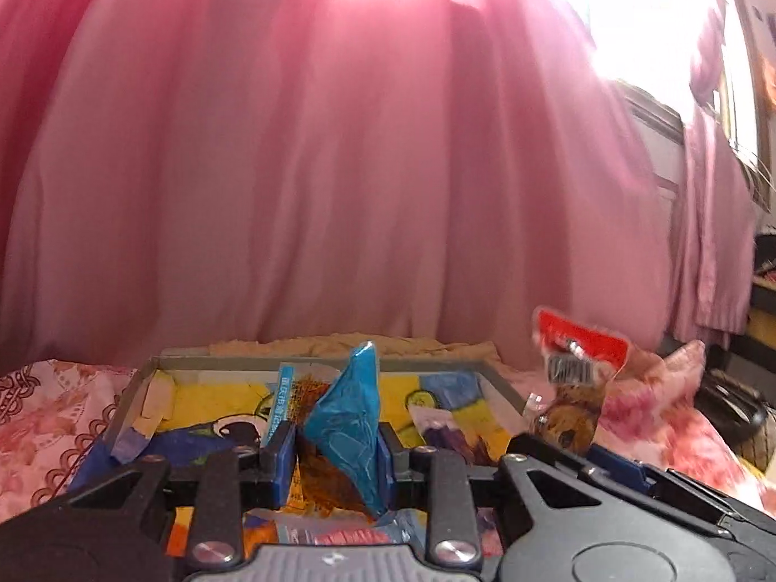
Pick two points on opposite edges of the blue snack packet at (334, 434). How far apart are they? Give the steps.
Real size ≈ 2.4 cm
Opposite edges: (306, 439), (379, 428)
Size in the image = √((379 − 306)² + (439 − 428)²) = 74 px
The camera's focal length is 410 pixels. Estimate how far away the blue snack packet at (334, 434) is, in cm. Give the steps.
Depth = focal length × real size ÷ size in the image = 410 × 2.4 ÷ 74 = 13.3 cm
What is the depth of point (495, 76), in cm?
48.1
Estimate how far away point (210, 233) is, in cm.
50.5
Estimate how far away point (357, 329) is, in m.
0.578
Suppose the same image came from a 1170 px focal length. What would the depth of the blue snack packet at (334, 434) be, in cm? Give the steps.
Depth = focal length × real size ÷ size in the image = 1170 × 2.4 ÷ 74 = 37.9 cm
